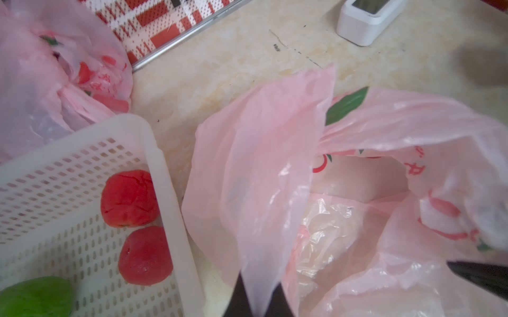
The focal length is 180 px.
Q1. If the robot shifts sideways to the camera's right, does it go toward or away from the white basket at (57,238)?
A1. away from

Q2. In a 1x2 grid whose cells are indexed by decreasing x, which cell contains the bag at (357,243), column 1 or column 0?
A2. column 0

